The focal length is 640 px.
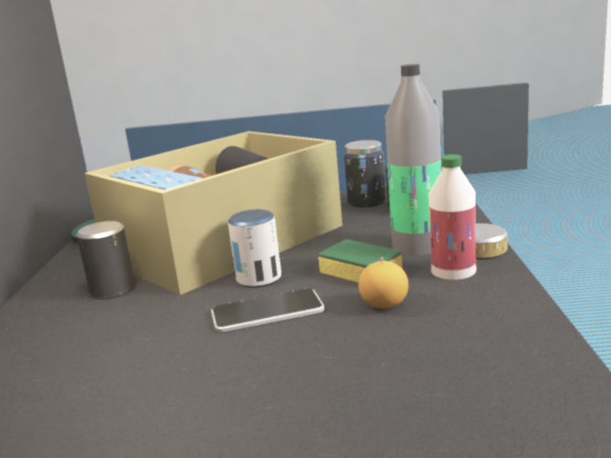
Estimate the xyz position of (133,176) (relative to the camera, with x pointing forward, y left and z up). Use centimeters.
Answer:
(111.2, 29.9, 9.1)

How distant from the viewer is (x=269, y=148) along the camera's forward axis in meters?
1.337

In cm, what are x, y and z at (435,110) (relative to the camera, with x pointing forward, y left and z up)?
(101.9, -20.7, 19.0)

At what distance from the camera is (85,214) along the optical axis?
4.775 ft

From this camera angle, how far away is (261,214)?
3.326 feet

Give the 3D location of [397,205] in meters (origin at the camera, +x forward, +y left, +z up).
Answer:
(1.067, -0.155, 0.039)

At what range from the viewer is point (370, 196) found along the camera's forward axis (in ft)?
4.404

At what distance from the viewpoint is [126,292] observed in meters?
1.045

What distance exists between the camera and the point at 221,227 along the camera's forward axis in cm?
105.5

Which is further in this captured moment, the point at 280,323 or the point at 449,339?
the point at 280,323

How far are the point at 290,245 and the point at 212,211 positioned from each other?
19.3cm

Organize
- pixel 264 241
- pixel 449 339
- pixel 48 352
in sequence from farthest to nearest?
pixel 264 241
pixel 48 352
pixel 449 339

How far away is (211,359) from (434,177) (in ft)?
1.548

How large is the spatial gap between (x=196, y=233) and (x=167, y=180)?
0.361 ft

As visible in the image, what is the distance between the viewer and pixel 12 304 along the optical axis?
1050 mm

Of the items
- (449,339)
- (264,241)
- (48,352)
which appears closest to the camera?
(449,339)

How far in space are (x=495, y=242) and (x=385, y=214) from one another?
31.8 centimetres

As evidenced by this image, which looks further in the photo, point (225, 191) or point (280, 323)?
point (225, 191)

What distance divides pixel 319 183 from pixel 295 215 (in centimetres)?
8.2

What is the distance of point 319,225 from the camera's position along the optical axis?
47.89 inches

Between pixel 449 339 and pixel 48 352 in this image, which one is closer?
pixel 449 339

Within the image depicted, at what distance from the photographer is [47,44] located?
4.381ft

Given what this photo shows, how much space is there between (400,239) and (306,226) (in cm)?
19.4
